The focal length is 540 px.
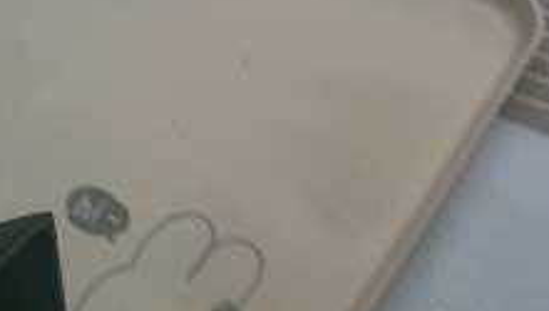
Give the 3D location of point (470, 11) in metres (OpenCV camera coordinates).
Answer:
(0.088, -0.064, 0.246)

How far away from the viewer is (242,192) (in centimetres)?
21.1

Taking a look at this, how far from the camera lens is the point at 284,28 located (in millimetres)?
259

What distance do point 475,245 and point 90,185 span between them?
0.153m

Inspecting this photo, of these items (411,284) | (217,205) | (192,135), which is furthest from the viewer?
(192,135)

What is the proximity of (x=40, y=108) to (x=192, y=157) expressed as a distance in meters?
0.084

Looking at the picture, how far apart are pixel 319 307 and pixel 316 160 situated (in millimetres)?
60

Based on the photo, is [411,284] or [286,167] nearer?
[411,284]

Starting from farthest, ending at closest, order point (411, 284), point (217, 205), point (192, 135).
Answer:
point (192, 135)
point (217, 205)
point (411, 284)

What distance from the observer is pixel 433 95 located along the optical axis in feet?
0.733

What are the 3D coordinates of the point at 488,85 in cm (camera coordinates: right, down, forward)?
(8.7, -2.8, 22.1)

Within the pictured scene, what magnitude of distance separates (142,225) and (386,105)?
109mm

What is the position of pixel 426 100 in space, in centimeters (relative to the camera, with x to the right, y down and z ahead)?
(6.2, -2.2, 22.2)

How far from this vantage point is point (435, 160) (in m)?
0.206

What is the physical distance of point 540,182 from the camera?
0.197 m

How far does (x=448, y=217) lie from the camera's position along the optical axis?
0.194 m

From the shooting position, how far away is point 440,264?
0.605 ft

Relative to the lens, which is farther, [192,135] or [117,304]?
[192,135]

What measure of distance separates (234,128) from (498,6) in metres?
0.128

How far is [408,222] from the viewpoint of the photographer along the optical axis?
0.632ft

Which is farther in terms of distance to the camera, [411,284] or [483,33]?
[483,33]

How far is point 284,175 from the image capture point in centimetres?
21.3
